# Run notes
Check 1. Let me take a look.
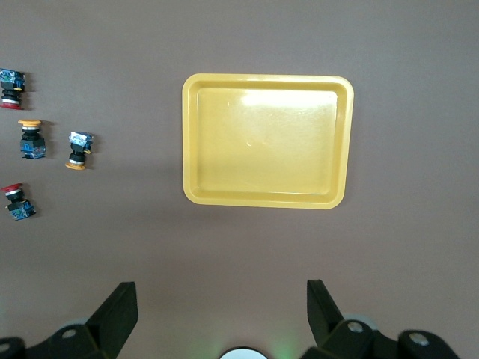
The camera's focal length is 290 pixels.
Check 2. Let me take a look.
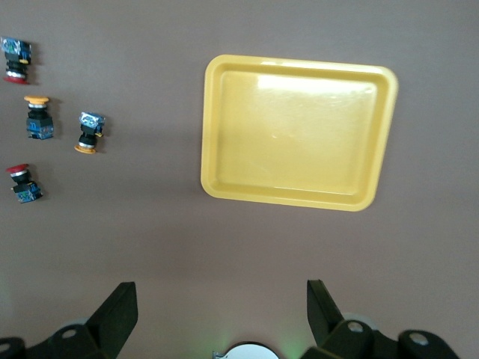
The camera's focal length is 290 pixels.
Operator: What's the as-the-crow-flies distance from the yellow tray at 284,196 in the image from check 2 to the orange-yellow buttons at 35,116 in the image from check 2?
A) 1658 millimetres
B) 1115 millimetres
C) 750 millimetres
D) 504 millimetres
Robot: D) 504 millimetres
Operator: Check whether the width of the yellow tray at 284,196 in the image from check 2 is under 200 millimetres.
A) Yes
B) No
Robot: B) No
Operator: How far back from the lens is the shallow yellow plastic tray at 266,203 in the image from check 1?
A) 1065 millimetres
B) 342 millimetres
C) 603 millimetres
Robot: C) 603 millimetres
